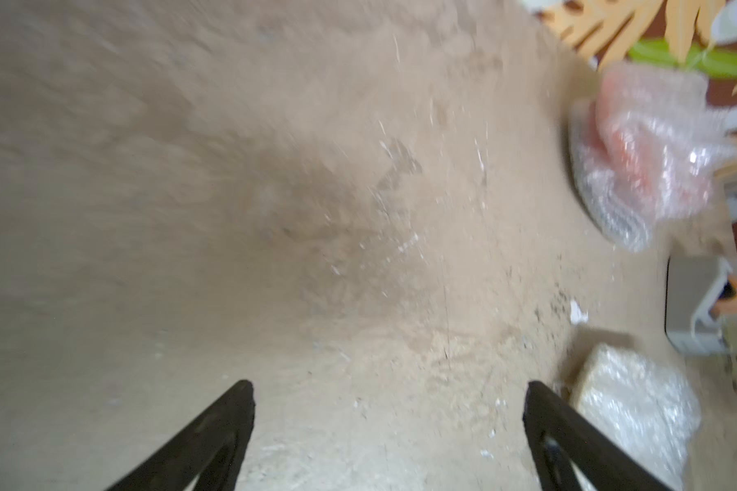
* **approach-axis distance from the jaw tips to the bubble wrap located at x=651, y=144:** 7.5 in
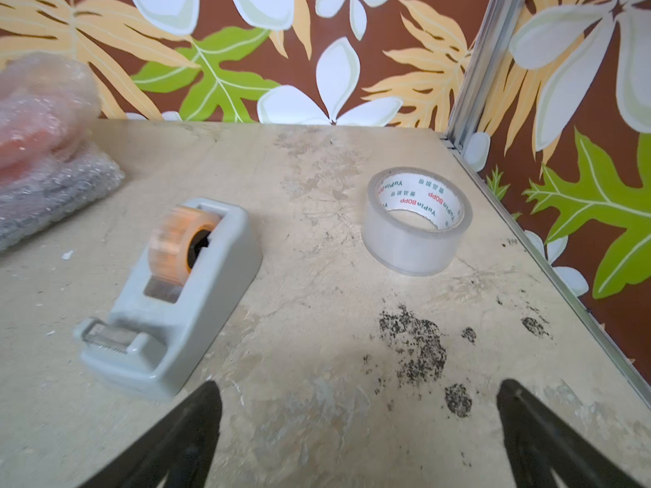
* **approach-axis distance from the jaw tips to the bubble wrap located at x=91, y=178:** 7.0 in
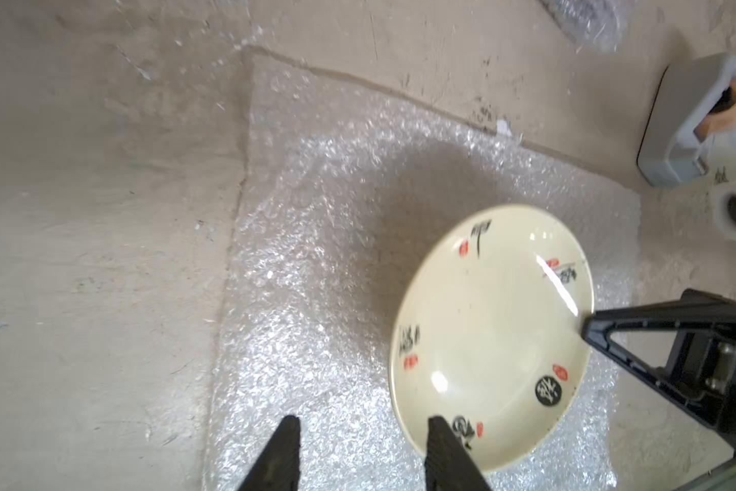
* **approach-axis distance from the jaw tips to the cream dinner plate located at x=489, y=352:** 4.4 in
